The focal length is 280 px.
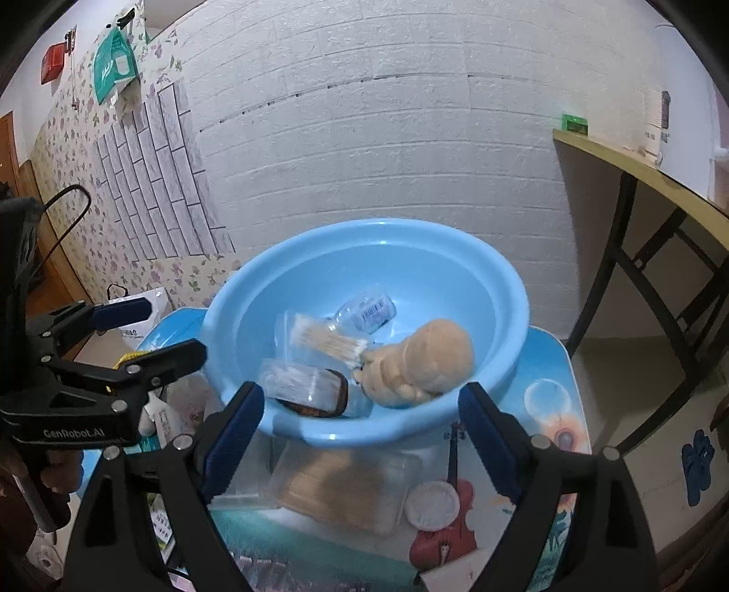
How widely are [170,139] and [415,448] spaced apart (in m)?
0.92

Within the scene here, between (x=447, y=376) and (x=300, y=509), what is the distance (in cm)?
14.0

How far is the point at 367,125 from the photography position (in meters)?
0.51

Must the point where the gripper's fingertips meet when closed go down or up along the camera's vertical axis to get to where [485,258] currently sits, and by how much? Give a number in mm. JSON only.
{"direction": "up", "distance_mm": 78}

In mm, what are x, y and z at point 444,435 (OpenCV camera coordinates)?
(65, 102, 198)

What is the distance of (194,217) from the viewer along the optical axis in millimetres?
735

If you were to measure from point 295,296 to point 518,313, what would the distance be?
8.63 inches

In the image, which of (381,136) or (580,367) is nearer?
(381,136)

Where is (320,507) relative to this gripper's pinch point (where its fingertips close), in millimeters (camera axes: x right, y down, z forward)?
(-30, 104, 28)

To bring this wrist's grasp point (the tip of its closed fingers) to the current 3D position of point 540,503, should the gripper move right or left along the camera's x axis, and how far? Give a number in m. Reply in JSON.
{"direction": "right", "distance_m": 0.039}

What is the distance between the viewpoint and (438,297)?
280 mm

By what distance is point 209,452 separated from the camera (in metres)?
0.06

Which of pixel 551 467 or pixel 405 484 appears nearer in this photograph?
pixel 551 467

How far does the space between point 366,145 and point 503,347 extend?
1.802 feet

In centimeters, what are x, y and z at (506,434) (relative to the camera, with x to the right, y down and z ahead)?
(4.3, 3.8, 6.9)

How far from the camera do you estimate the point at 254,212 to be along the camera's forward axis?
68.2cm

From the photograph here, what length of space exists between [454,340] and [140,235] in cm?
117.2

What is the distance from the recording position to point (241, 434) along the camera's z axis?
7.9 cm

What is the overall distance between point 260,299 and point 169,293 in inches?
40.89

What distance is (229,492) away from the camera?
0.15 meters

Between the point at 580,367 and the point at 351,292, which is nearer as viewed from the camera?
the point at 351,292

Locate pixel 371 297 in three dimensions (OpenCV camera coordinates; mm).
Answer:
(10, -9, 284)

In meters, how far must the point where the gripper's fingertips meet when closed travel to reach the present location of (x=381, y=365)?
0.06

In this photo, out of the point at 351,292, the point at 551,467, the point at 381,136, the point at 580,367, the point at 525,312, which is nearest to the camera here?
the point at 551,467

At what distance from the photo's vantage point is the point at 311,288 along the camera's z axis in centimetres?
30.4

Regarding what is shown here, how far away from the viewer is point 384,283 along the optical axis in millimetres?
311

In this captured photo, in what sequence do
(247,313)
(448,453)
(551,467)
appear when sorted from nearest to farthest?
(551,467) < (448,453) < (247,313)
